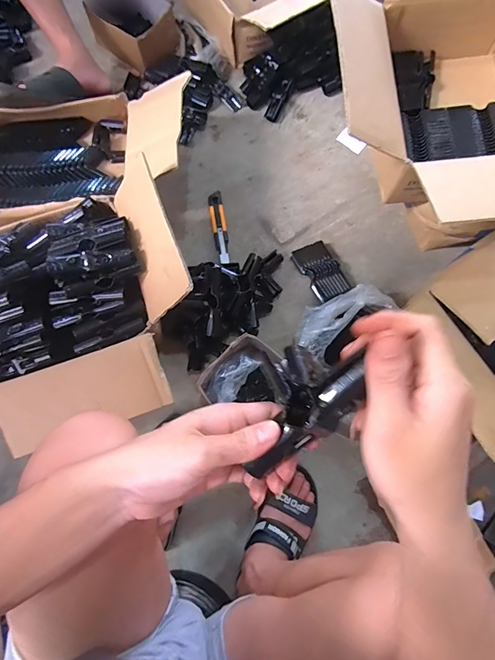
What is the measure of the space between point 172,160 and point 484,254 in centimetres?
60.5

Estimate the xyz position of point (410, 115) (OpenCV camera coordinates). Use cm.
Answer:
(31.3, -41.2, 71.5)

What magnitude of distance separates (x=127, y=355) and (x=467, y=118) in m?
0.783

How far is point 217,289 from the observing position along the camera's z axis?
69.7 cm

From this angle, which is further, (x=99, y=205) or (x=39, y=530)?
(x=99, y=205)

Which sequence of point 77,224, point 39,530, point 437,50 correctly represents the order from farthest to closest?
point 437,50 > point 77,224 > point 39,530

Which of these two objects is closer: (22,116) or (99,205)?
(99,205)

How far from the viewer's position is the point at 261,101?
2.991 ft

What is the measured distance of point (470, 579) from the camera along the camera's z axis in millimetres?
223

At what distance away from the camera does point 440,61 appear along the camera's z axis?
0.757 metres

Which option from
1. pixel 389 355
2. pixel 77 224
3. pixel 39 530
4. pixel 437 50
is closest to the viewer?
pixel 389 355

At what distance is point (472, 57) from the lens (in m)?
0.756

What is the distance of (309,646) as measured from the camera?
339 mm

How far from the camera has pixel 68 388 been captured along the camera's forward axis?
2.095 feet

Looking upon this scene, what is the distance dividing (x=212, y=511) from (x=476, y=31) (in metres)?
1.048

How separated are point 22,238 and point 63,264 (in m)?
0.163

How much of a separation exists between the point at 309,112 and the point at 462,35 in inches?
13.13

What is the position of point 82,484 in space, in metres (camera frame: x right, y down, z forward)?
(-0.117, 0.109, 0.262)

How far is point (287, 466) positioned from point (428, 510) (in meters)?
0.100

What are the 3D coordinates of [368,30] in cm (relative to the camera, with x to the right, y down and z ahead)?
(18.7, -46.2, 57.3)

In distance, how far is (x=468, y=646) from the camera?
0.219m

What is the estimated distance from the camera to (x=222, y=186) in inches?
34.27

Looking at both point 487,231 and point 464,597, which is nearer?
point 464,597
